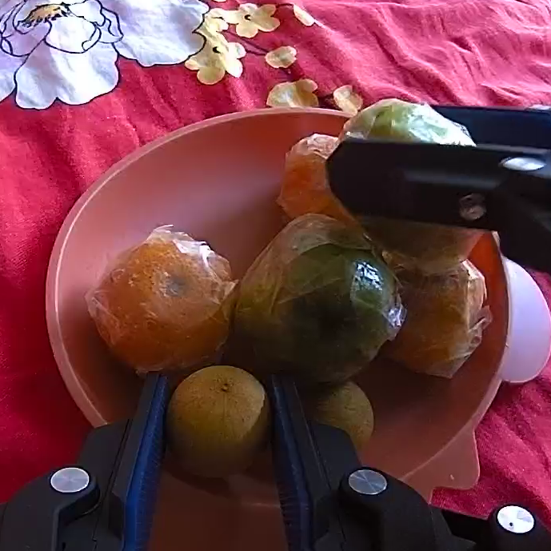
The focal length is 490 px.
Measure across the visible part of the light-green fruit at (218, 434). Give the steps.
Real span: about 2.6 cm
Edges: (218, 366), (218, 477)
Apparent span = 477 - 366 = 111 px
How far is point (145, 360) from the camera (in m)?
0.121
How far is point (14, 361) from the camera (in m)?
0.129
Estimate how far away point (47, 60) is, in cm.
19.5
